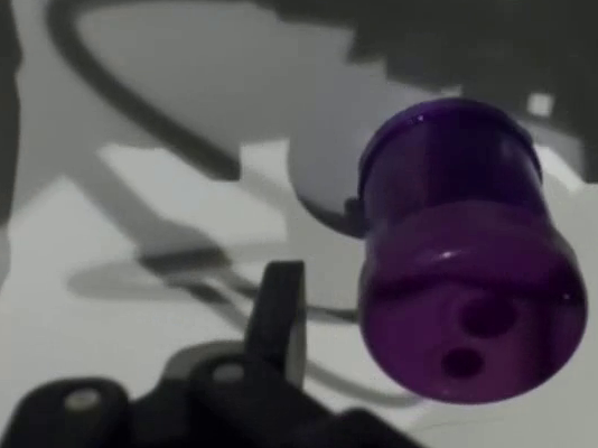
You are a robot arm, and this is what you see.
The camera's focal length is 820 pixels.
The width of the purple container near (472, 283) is 3.8 cm.
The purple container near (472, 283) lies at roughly 14.9 cm from the camera.
